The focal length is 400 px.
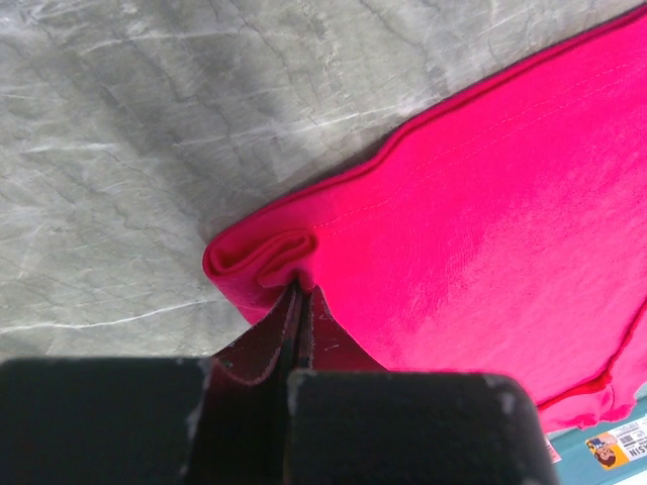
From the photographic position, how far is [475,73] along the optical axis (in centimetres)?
11.4

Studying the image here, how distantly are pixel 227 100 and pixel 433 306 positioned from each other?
5.76 inches

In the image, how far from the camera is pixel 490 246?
178 millimetres

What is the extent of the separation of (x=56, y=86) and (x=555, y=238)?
0.205 m

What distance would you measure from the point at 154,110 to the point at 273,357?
6.4 centimetres

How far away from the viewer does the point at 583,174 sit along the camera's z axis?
0.529 feet

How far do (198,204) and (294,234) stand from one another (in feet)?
0.108

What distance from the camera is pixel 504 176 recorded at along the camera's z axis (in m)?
0.147

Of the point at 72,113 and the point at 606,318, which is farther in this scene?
the point at 606,318

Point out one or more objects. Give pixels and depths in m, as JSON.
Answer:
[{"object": "cut-off label", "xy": [617, 447], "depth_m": 0.633}, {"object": "t-shirt", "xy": [485, 232], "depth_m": 0.170}]

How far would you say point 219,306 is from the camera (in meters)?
0.153

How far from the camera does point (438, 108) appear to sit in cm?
11.8

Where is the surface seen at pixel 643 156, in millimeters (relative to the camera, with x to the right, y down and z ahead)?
(136, -38, 165)

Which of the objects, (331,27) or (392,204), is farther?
(392,204)

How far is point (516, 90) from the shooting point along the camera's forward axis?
0.120 meters

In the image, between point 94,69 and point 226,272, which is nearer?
point 94,69

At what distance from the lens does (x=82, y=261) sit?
118 millimetres

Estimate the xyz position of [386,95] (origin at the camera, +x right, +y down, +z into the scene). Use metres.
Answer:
(0.018, -0.042, 0.110)
